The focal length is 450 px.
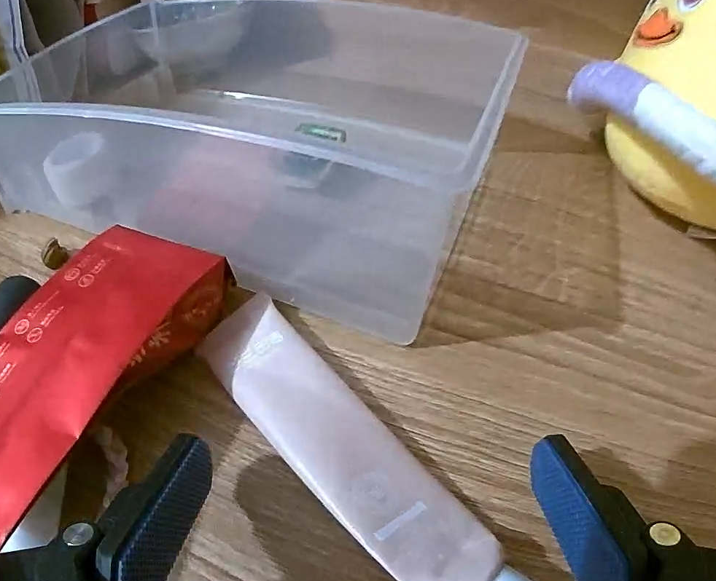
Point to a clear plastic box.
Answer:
[470, 160]

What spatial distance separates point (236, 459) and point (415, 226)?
8.6 centimetres

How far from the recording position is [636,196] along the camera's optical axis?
0.230 m

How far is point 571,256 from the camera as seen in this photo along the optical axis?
191mm

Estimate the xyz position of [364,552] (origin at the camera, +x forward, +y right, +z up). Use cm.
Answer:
(10.9, 0.2, -7.2)

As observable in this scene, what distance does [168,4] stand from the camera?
0.246 meters

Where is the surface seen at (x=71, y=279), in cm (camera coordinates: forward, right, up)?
(13.5, -10.0, 0.5)

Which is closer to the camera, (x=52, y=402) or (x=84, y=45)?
(x=52, y=402)

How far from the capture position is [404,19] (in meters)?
0.211

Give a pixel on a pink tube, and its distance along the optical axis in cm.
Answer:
(347, 443), 12.1 cm

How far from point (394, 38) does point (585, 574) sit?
9.84 inches

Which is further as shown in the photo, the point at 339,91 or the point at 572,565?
the point at 339,91

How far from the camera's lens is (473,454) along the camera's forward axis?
5.10 inches

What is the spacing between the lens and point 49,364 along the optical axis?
0.110 meters

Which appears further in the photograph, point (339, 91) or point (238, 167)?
point (339, 91)

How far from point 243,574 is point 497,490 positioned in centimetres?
7.8

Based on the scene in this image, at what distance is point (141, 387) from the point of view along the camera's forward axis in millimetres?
141

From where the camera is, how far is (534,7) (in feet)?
0.883

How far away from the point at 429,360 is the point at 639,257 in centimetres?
12.9

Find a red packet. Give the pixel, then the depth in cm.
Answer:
[41,363], 10.9 cm
